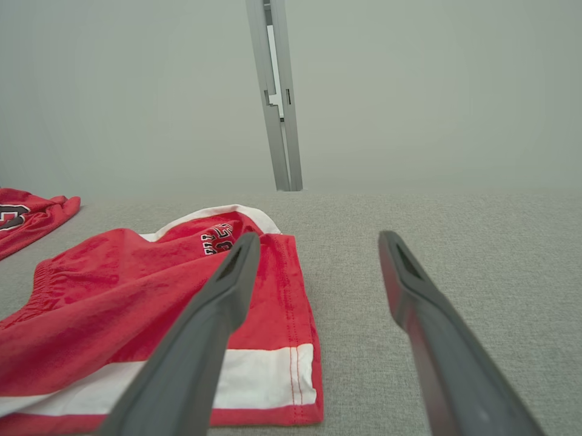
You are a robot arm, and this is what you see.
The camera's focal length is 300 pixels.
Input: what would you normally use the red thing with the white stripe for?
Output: it's clothing, so you'd wear it.
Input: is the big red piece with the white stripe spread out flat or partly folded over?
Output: partly folded over
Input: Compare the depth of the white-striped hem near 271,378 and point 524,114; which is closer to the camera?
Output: white-striped hem near 271,378
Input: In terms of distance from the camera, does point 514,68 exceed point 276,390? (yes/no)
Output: yes
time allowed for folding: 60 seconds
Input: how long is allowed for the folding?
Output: 60 seconds
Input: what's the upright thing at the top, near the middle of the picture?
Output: a grey metal rail or track
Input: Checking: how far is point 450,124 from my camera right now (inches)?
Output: 26.5
